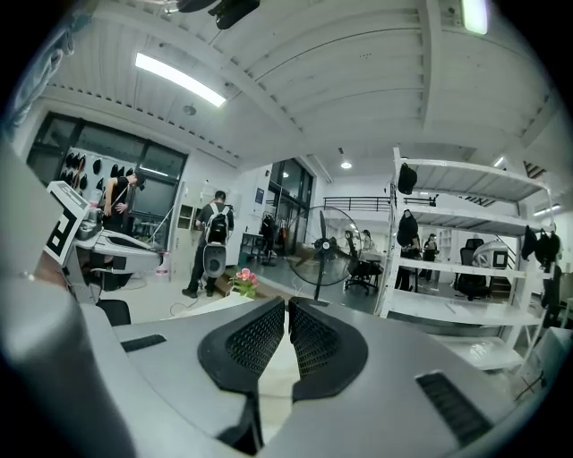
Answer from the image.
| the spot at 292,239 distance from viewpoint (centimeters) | 136 |
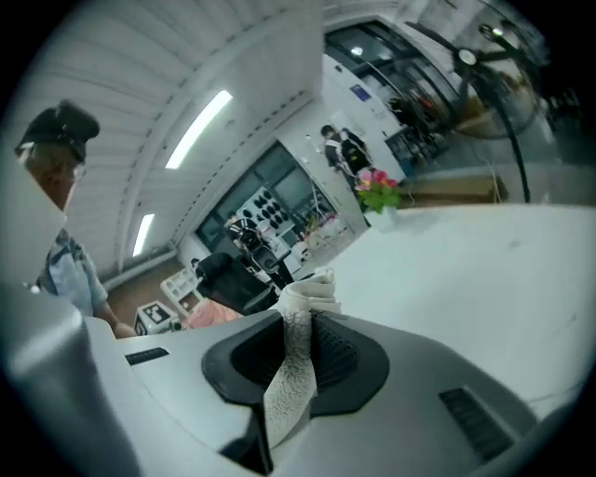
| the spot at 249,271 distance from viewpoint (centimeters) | 125 |
